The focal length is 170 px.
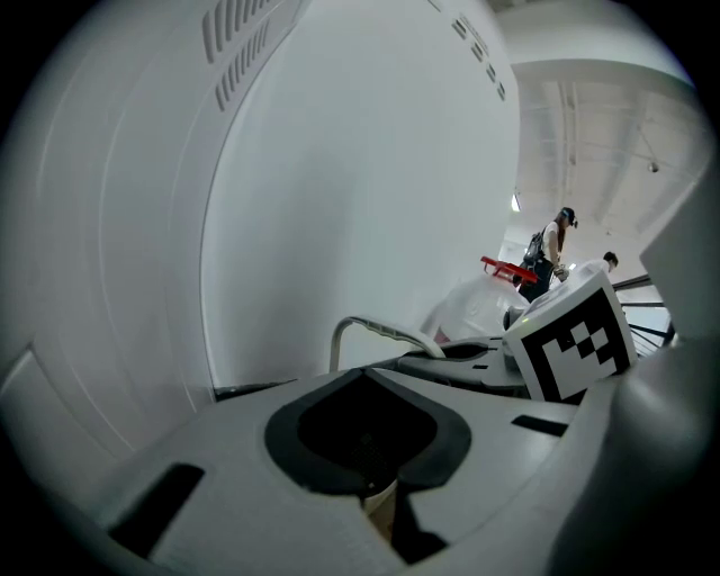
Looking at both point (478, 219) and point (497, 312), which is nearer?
point (497, 312)

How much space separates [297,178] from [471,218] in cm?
61.2

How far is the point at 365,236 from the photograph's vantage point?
33.9 centimetres

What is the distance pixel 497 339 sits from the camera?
14.1 centimetres

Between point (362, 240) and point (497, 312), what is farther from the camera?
point (497, 312)

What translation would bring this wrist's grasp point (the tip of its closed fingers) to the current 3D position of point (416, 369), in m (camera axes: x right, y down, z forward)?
(0.045, 0.024, 0.034)

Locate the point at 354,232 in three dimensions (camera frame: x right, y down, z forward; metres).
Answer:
(-0.009, -0.106, 0.323)

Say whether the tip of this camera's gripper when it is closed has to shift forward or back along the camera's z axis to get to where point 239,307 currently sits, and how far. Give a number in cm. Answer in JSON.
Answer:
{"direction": "forward", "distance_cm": 14.4}

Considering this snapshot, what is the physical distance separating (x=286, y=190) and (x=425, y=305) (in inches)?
20.52

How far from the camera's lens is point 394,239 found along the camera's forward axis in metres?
0.381

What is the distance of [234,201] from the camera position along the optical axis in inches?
7.80

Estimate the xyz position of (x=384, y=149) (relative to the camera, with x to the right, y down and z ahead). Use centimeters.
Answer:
(5.0, -27.6, 28.4)

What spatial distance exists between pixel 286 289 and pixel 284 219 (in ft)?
0.397

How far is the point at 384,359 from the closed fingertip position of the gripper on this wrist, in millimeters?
489

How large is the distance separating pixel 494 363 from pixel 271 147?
0.363 m

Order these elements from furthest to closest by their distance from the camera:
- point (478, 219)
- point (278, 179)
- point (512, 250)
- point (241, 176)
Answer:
1. point (512, 250)
2. point (478, 219)
3. point (278, 179)
4. point (241, 176)

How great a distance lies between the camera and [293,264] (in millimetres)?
282

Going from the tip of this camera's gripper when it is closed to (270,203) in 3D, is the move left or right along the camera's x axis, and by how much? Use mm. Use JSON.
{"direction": "left", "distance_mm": 143}

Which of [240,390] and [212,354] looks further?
[240,390]

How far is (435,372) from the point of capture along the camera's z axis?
0.124m

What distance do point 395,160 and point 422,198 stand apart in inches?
4.74

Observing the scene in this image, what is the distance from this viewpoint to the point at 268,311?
11.27 inches

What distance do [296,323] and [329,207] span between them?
230 mm

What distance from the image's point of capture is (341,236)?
312 millimetres

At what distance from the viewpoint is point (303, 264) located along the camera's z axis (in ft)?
0.958

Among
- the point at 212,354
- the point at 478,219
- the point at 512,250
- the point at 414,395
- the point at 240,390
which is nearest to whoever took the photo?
the point at 414,395

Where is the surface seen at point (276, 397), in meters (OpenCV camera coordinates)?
(-0.039, 0.053, 0.067)
